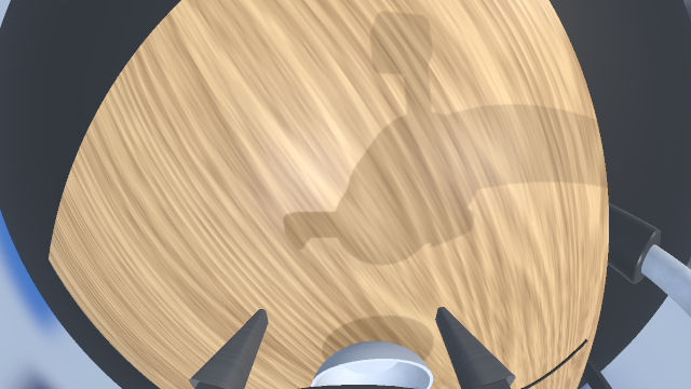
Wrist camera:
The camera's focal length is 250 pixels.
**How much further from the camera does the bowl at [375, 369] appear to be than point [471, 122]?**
6.5 centimeters.

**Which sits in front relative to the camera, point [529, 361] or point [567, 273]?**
Point [567, 273].

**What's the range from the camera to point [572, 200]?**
15.4 centimeters.

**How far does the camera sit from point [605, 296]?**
105.6 centimeters.

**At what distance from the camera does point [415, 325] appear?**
19.0 centimeters.

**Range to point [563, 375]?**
25.9 centimeters.

